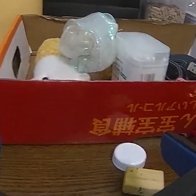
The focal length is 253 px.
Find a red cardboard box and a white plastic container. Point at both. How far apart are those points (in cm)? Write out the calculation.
Red cardboard box: at (133, 106), depth ~ 21.6 cm
White plastic container: at (142, 57), depth ~ 24.3 cm
Gap in the image plane ~ 4.7 cm
Depth gap = 24.3 - 21.6 = 2.7 cm
Distance = sqrt(gap in the image plane**2 + depth gap**2) = sqrt(4.7**2 + 2.7**2) = 5.4 cm
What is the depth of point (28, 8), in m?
0.434
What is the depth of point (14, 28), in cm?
32.6
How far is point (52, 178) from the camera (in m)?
0.195
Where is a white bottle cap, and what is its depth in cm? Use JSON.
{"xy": [129, 156], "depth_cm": 20.9}
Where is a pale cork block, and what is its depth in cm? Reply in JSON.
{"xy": [143, 181], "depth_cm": 18.1}
